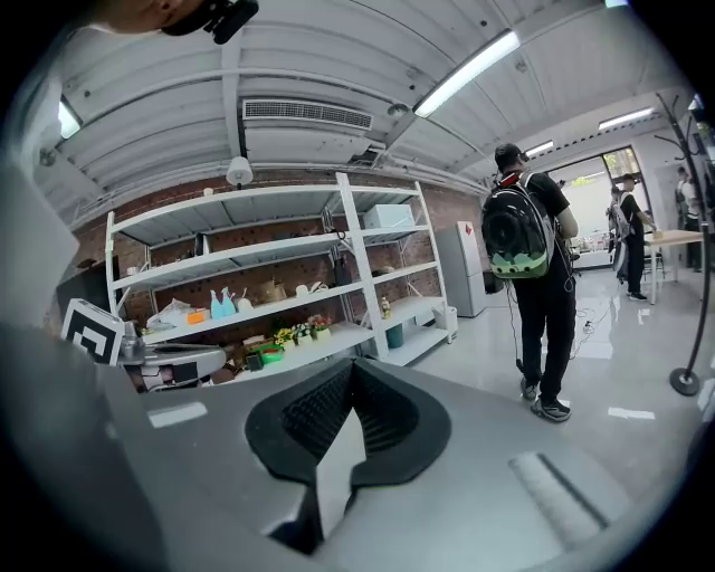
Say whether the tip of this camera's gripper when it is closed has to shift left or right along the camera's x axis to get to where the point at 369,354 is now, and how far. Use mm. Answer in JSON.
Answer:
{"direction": "right", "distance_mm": 133}

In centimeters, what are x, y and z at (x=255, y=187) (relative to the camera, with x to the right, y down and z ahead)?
(-108.4, -103.9, 149.5)

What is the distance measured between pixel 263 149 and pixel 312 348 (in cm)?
185.0

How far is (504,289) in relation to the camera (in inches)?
116.49

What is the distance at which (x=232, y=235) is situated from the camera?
1.38 meters

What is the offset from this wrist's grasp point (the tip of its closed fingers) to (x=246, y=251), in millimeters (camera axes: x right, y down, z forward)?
(-662, -252, 800)

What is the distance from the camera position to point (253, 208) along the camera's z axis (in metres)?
1.17

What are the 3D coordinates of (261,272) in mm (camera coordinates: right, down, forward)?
(-906, -123, 1484)

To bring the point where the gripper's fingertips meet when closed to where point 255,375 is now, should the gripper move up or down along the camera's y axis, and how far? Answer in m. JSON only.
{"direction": "down", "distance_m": 0.508}

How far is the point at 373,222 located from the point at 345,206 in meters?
0.38

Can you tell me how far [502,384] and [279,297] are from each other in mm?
1811

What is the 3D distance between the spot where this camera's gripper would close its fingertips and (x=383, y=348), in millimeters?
1307

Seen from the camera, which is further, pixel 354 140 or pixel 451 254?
pixel 451 254

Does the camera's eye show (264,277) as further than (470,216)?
No

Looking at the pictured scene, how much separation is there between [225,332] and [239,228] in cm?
98.9

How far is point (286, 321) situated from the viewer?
5.121 feet

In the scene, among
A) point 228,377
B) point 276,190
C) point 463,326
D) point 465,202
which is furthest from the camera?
point 465,202

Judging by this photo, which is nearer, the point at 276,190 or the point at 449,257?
the point at 276,190

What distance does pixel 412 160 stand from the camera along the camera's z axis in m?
2.01

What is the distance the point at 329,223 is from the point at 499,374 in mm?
2113

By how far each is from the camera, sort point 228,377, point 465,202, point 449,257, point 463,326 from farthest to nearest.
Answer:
point 465,202 > point 449,257 > point 463,326 > point 228,377

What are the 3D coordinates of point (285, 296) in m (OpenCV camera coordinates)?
(-0.569, 0.091, 1.277)

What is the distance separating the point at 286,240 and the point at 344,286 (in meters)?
0.49

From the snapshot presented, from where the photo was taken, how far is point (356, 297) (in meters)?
1.94

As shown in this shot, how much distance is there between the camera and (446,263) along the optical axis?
7.891 feet

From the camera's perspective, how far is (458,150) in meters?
2.25

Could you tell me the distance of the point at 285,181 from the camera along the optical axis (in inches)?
64.41
